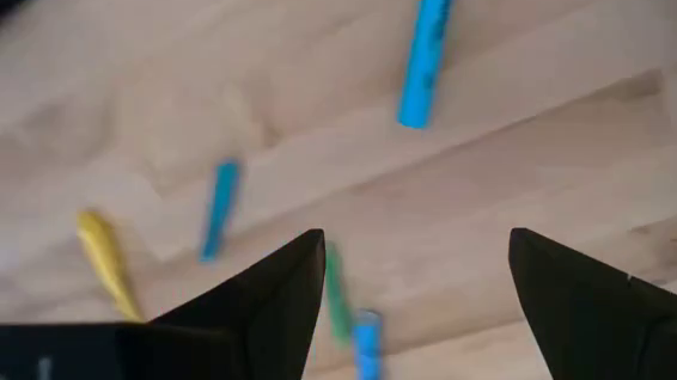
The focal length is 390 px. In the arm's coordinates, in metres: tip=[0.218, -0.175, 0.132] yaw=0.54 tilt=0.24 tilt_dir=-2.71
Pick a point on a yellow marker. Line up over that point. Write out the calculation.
Yellow marker: at (93, 230)
Spot straight below the gripper: (458, 139)
Gap right in the image ~ -0.276 m
Gap up in the image ~ -0.077 m
Image right, in the arm's axes = (cos(yaw), sin(yaw)) = (cos(0.54), sin(0.54)) = (0.858, 0.514)
Image up, in the arm's axes = (-sin(yaw), cos(yaw)) = (-0.514, 0.858)
Move = gap right * image right + gap up * image up = -0.276 * (0.858, 0.514) + (-0.077) * (-0.514, 0.858) = (-0.197, -0.208) m
New position = tip + move = (0.218, -0.175) + (-0.197, -0.208) = (0.021, -0.383) m
Length of the move = sqrt((-0.197)**2 + (-0.208)**2) = 0.286 m
Lined up already (within 0.02 m)? 0.286 >= 0.02, so no
